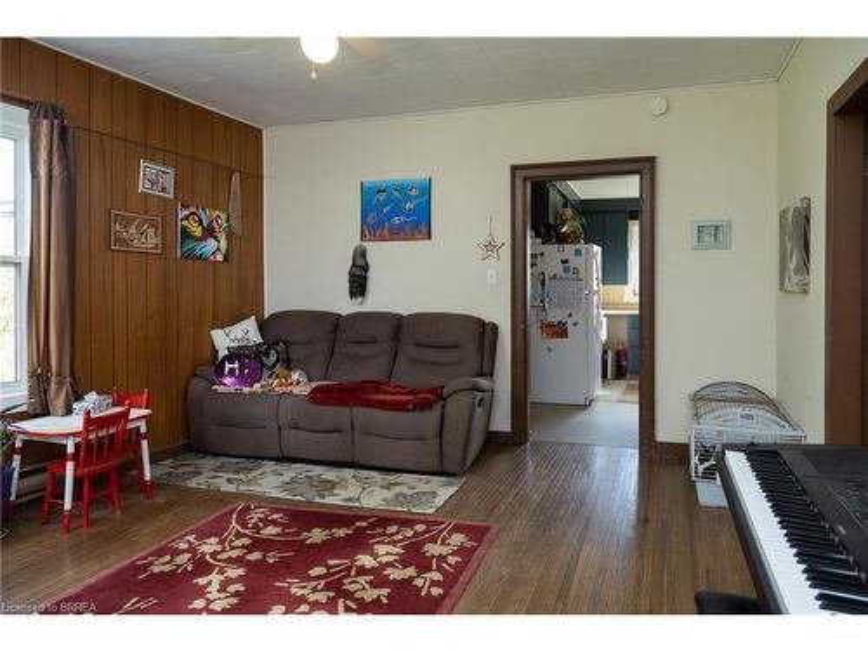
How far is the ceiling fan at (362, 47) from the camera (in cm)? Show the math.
Edge pixels: (308, 69), (388, 50)
Actual size ≈ 34.4 cm
Size in the image = sqrt((388 - 308)^2 + (69 - 50)^2) = 82 px
Focal length ≈ 650 px
Distance = focal length * actual size / size in the image = 650 * 34.4 / 82 = 272.7 cm
